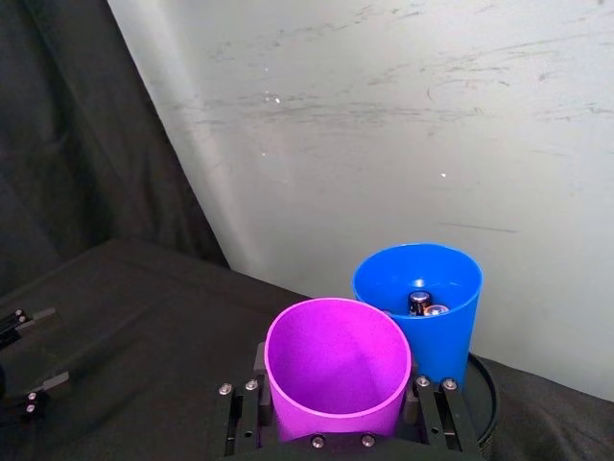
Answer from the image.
What distance is the blue cup from the camera at?
223 mm
